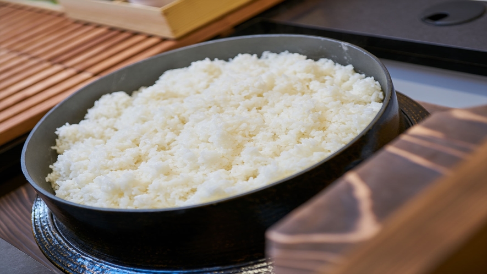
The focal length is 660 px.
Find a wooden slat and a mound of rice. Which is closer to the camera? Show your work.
Wooden slat: at (123, 55), depth ~ 92.8 cm
Mound of rice: at (211, 132), depth ~ 58.2 cm
Depths: 58.2 < 92.8
Closer: mound of rice
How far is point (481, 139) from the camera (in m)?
0.376
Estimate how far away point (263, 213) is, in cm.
49.1
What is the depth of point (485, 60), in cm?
71.2
